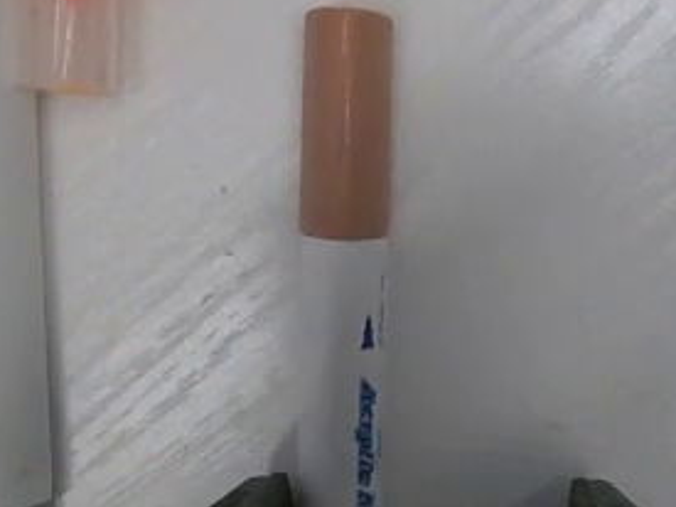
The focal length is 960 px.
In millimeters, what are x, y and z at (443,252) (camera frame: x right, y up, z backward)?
(16, 0, -142)

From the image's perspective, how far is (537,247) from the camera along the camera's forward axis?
13.9 cm

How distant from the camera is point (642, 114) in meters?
0.14

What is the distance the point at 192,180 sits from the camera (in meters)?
0.15

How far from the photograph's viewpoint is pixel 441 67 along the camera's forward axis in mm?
139

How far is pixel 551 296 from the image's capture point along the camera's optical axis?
0.459 feet

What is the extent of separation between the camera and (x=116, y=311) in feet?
0.49

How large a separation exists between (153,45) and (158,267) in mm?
31

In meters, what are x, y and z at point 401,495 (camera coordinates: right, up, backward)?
(0.010, -0.038, -0.146)

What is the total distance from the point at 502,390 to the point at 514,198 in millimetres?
29

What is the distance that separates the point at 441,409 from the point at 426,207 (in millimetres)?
30

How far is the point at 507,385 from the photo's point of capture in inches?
5.60

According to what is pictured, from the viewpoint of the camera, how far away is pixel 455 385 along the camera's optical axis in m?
0.14

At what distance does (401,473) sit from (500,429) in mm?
17

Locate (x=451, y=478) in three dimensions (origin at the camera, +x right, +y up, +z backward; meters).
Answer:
(0.017, -0.035, -0.145)

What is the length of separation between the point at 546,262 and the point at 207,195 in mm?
50

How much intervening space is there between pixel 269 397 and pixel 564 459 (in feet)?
0.15

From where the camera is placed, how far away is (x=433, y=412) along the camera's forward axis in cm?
14.4
